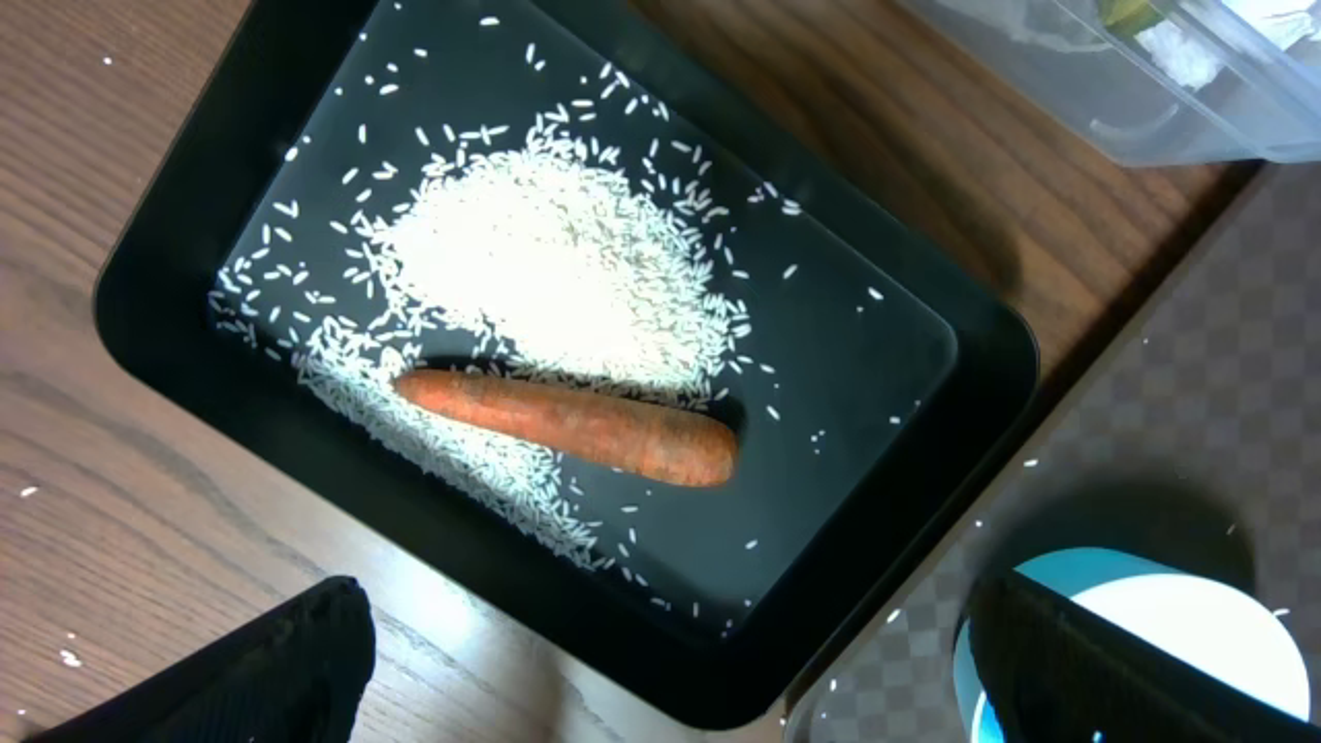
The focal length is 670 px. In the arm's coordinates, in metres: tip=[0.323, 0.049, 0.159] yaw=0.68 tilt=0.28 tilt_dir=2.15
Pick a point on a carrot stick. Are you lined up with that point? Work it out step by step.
Carrot stick: at (667, 444)
Where the gripper would land: (651, 383)
Gap right in the image ~ 0.005 m
Gap up in the image ~ -0.018 m
Image right, in the arm's axes = (cos(yaw), sin(yaw)) = (cos(0.68), sin(0.68)) = (0.778, 0.629)
Image up, in the arm's axes = (-sin(yaw), cos(yaw)) = (-0.629, 0.778)
Move = gap right * image right + gap up * image up = 0.005 * (0.778, 0.629) + (-0.018) * (-0.629, 0.778) = (0.015, -0.011) m
New position = tip + move = (0.323, 0.049) + (0.015, -0.011) = (0.338, 0.038) m
Distance to move = sqrt(0.015**2 + (-0.011)**2) = 0.019 m
Lined up (within 0.02 m)? 0.019 < 0.02, so yes
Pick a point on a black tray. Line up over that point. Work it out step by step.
Black tray: at (847, 508)
Where the gripper would land: (651, 383)
Gap right in the image ~ 0.078 m
Gap up in the image ~ -0.050 m
Image right, in the arm's axes = (cos(yaw), sin(yaw)) = (cos(0.68), sin(0.68)) = (0.778, 0.629)
Image up, in the arm's axes = (-sin(yaw), cos(yaw)) = (-0.629, 0.778)
Move = gap right * image right + gap up * image up = 0.078 * (0.778, 0.629) + (-0.050) * (-0.629, 0.778) = (0.092, 0.010) m
New position = tip + move = (0.323, 0.049) + (0.092, 0.010) = (0.415, 0.059) m
Distance to move = sqrt(0.092**2 + 0.010**2) = 0.093 m
Lined up to begin with (within 0.02 m)? 0.093 >= 0.02, so no
